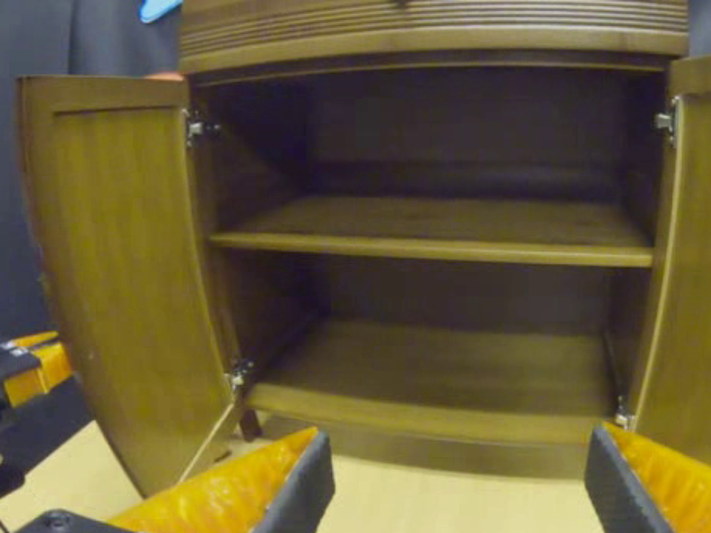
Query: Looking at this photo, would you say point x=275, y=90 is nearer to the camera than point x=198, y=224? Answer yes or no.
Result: no
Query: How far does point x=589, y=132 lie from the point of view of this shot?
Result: 0.712 m
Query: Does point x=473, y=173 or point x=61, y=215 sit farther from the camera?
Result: point x=473, y=173
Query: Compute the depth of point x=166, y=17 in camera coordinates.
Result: 0.977 m
